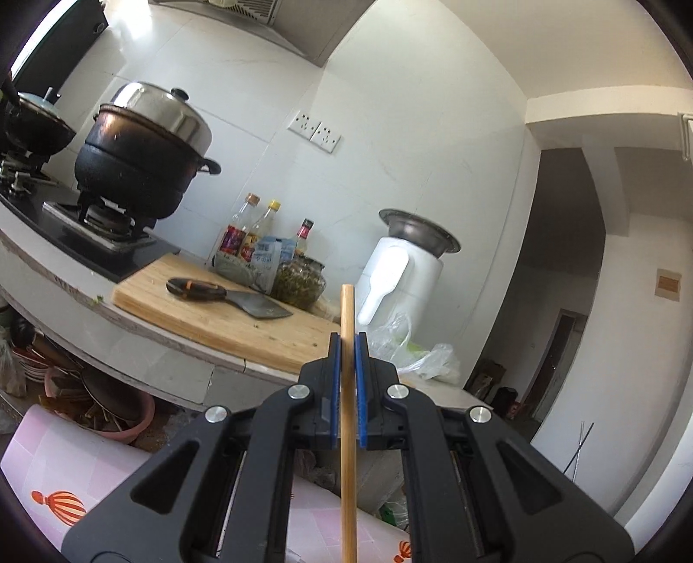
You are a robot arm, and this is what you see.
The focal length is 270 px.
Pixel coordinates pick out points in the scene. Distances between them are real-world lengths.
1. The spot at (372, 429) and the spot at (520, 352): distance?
approximately 487 centimetres
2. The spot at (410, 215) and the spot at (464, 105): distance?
approximately 88 centimetres
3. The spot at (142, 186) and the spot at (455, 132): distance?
approximately 123 centimetres
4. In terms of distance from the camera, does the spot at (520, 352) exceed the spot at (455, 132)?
yes
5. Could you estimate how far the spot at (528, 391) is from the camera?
approximately 346 centimetres
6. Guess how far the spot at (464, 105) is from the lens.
approximately 105 centimetres
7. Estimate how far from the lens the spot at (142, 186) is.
approximately 33 centimetres
